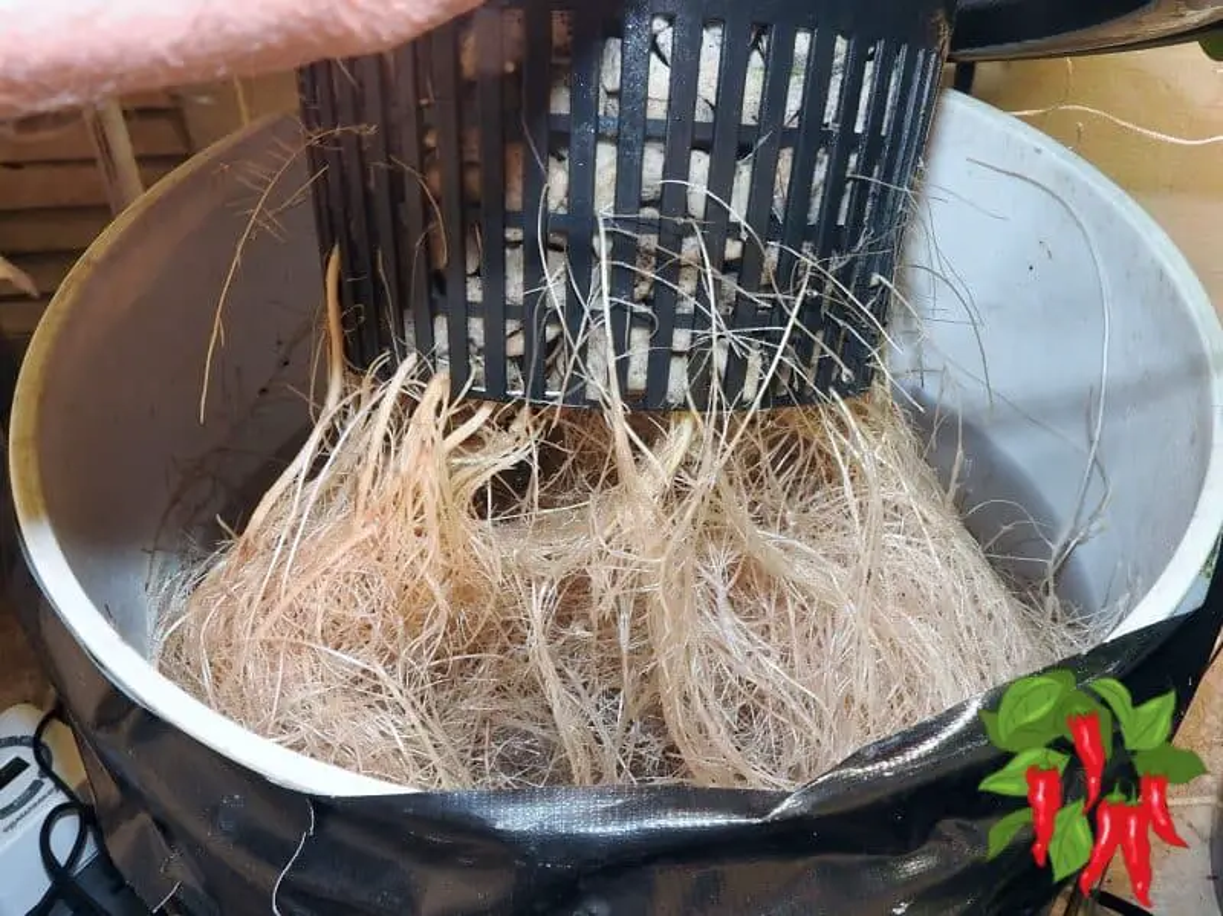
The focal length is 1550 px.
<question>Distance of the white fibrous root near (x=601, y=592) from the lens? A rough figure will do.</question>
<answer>The camera is 40 cm from the white fibrous root near (x=601, y=592).</answer>
